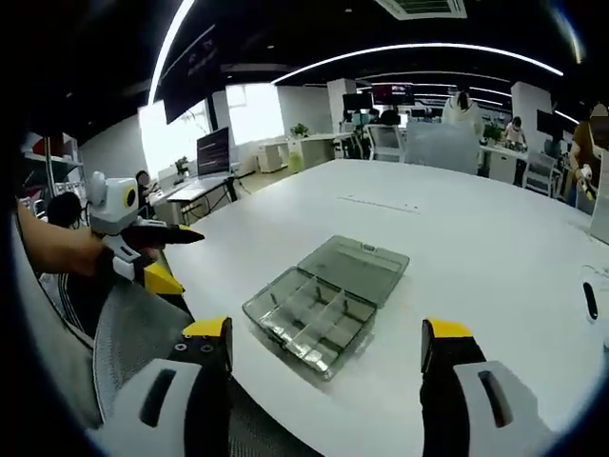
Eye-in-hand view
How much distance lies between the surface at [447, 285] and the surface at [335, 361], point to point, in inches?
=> 9.5 inches
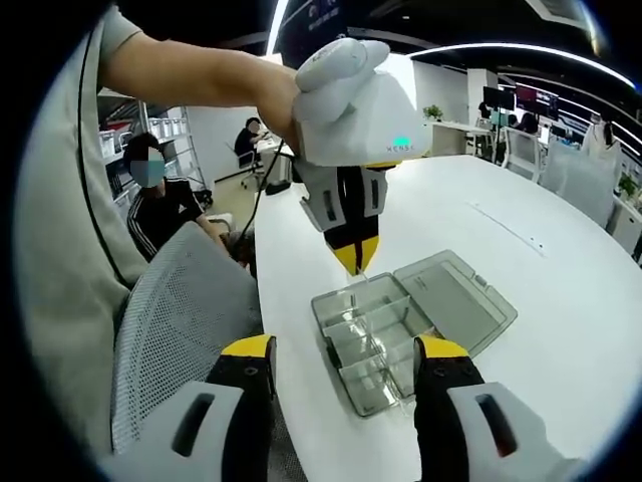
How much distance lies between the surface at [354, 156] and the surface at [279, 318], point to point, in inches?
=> 10.8 inches
